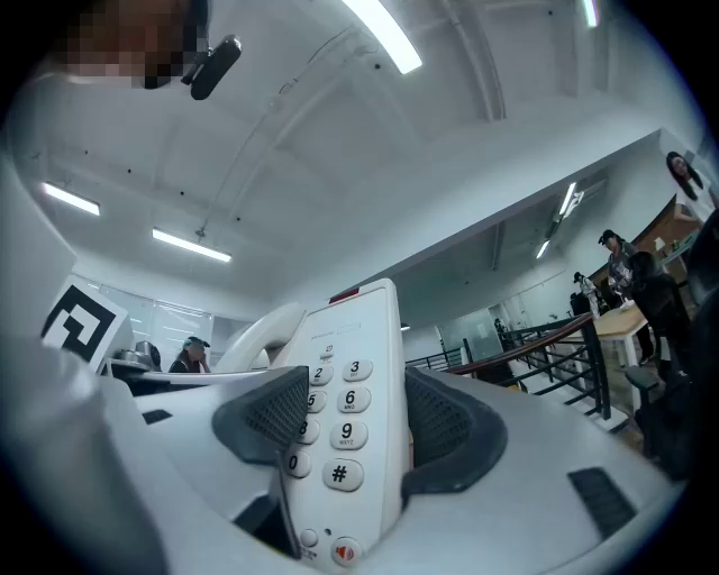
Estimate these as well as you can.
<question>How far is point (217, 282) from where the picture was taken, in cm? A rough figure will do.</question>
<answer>301</answer>
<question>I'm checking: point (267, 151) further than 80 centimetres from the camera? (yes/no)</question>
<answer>yes</answer>
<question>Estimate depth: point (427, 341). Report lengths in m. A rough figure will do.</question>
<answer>6.86</answer>
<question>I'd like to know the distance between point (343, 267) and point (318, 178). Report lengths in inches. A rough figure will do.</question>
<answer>59</answer>
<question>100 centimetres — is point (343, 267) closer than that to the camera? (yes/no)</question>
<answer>no</answer>
